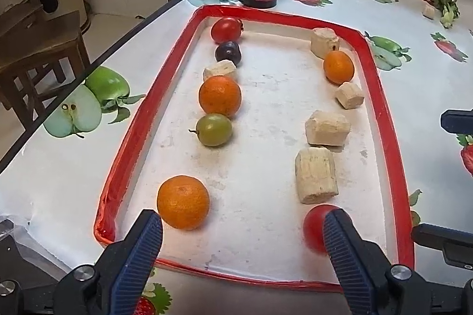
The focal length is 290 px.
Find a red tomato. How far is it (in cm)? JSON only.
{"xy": [313, 221], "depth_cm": 17.5}
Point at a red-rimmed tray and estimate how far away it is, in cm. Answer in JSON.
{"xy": [250, 236], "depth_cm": 19.0}
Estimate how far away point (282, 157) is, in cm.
23.4
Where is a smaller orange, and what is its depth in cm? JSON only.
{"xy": [337, 65], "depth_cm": 28.1}
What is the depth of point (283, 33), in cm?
34.8
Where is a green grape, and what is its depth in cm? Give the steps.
Location: (213, 129)
Edges: (201, 142), (226, 117)
Size in pixels = √((226 − 201)² + (142 − 117)²) = 35 px
Actual size ≈ 2.8 cm
Depth = focal length × actual size ÷ size in pixels = 290 × 2.8 ÷ 35 = 23.2 cm
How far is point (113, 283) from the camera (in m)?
0.07
